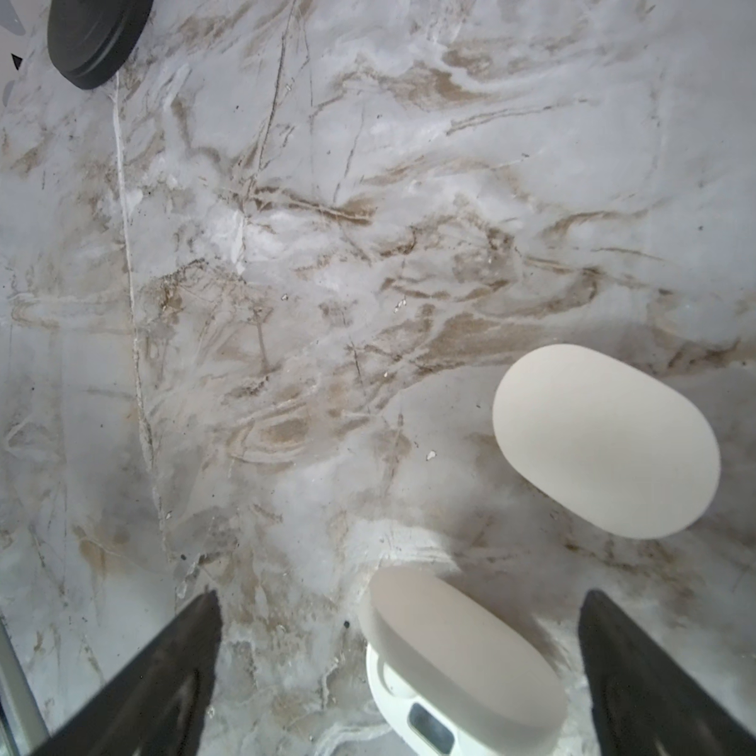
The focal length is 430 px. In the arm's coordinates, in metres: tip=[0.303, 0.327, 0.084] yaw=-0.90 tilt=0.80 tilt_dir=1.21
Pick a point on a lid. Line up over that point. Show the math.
Lid: pixel (600, 434)
Spot straight below the gripper: (480, 558)
Offset right in the picture ≈ 0.043 m
Offset up in the picture ≈ 0.038 m
Picture right, in the arm's axes = (cos(yaw), sin(yaw)) = (cos(-0.90), sin(-0.90)) = (0.622, -0.783)
Picture up, in the arm's axes = (-sin(yaw), cos(yaw)) = (0.783, 0.622)
Move = offset right * picture right + offset up * picture up = 0.043 * (0.622, -0.783) + 0.038 * (0.783, 0.622) = (0.056, -0.010) m
New position = tip + move = (0.303, 0.327) + (0.056, -0.010) = (0.359, 0.317) m
Length of the move = sqrt(0.056^2 + (-0.010)^2) = 0.057 m
Lined up already (within 0.02 m)? 0.057 >= 0.02, so no
